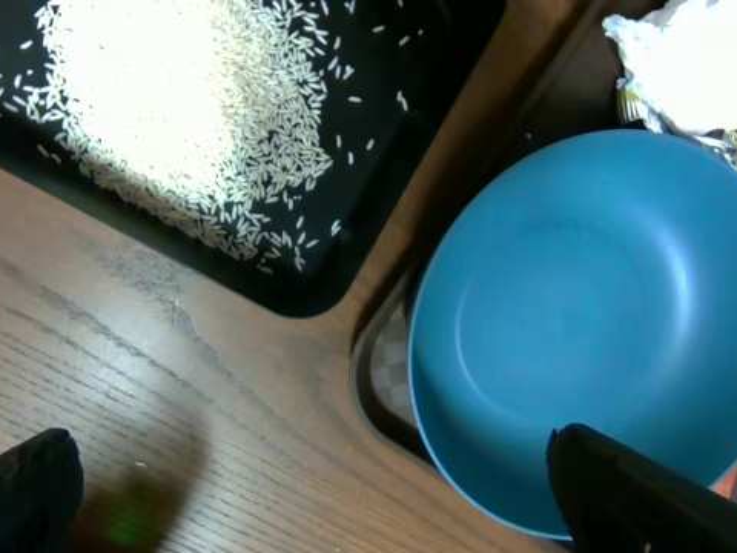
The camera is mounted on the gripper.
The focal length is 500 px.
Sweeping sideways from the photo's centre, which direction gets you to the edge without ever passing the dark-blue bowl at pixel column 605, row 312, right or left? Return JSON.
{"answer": "left"}
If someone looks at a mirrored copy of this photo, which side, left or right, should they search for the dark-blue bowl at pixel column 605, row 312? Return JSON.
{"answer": "left"}
